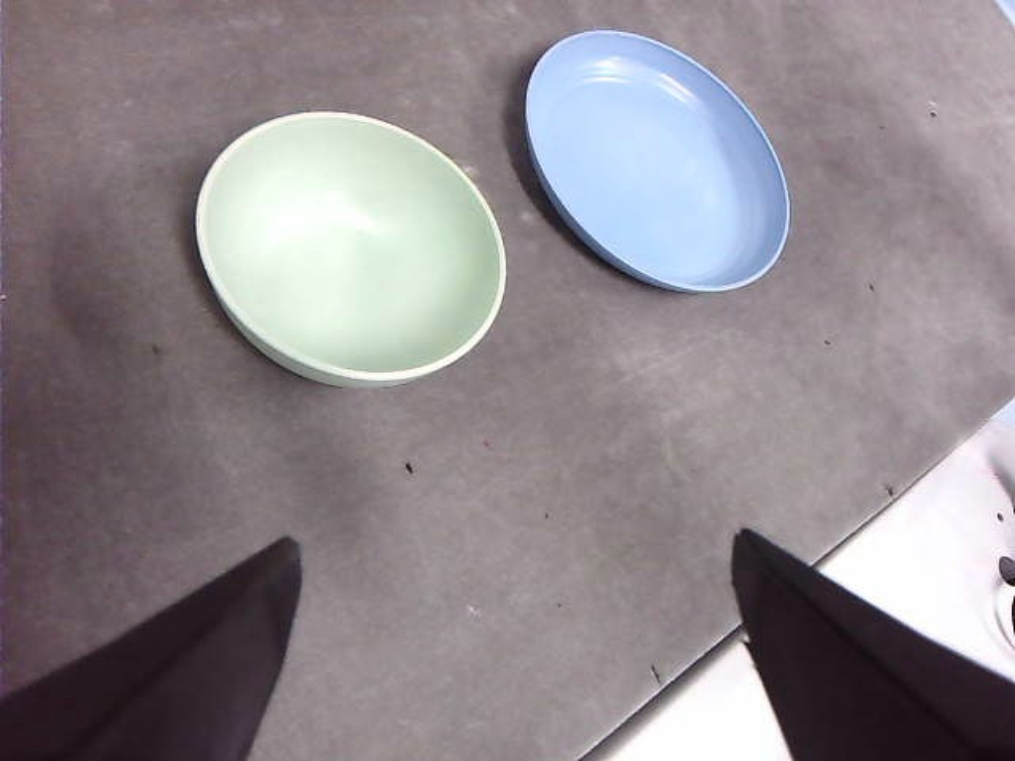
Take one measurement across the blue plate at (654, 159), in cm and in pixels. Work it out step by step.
Actual size ≈ 20.0 cm
Opposite edges: (545, 53), (764, 272)
Apparent size = √((764 - 545)² + (272 - 53)²) = 310 px
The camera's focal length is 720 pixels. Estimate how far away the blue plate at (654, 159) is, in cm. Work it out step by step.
Depth = focal length × actual size / apparent size = 720 × 20.0 / 310 = 46.5 cm
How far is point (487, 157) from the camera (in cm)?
44.3
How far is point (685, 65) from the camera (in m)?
0.52
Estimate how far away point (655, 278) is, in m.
0.44
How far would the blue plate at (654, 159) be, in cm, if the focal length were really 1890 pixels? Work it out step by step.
Depth = focal length × actual size / apparent size = 1890 × 20.0 / 310 = 121.9 cm
